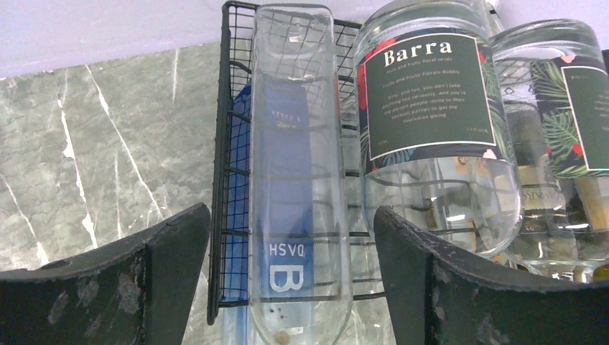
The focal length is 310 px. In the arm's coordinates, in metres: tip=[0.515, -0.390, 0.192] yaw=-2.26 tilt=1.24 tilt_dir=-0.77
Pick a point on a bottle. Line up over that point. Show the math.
Bottle: pixel (438, 169)
Going straight down, the gripper lands at: (285, 217)
Offset right in the image ≈ 0.070 m
Offset up in the image ≈ 0.022 m
Image right, in the arm's axes = (cos(yaw), sin(yaw)) = (cos(-2.26), sin(-2.26)) = (-0.636, -0.772)
Image up, in the arm's axes = (-sin(yaw), cos(yaw)) = (0.772, -0.636)
Move = offset right × image right + offset up × image up = 0.070 × (-0.636, -0.772) + 0.022 × (0.772, -0.636) = (-0.028, -0.068) m
Target = tip + move = (0.515, -0.390) + (-0.028, -0.068) = (0.487, -0.458) m
Length of the move = √((-0.028)² + (-0.068)²) = 0.074 m
Lined up before moving (within 0.02 m)? 0.074 ≥ 0.02, so no
